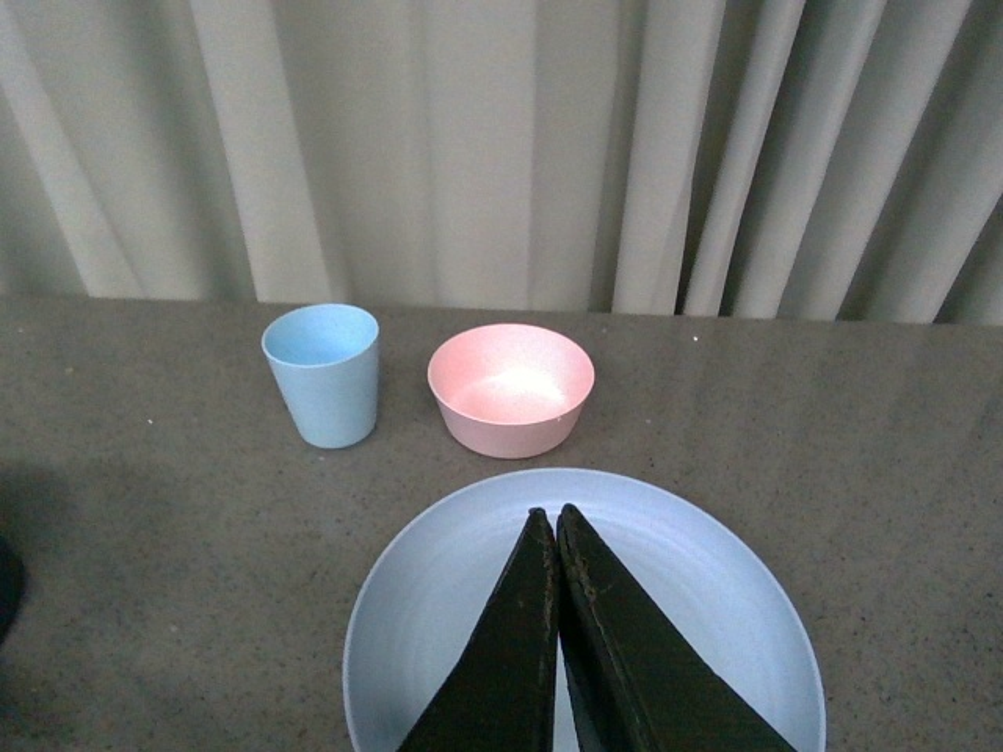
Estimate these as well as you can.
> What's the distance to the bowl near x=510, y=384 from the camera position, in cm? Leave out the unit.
50.4
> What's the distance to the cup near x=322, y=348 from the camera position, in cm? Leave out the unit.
46.0
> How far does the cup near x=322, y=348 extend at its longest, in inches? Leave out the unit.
4.1
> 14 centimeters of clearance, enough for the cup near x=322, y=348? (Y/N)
Y
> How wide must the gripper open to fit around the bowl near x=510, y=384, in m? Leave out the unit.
0.114
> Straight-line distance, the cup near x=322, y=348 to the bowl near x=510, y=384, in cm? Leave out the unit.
14.8
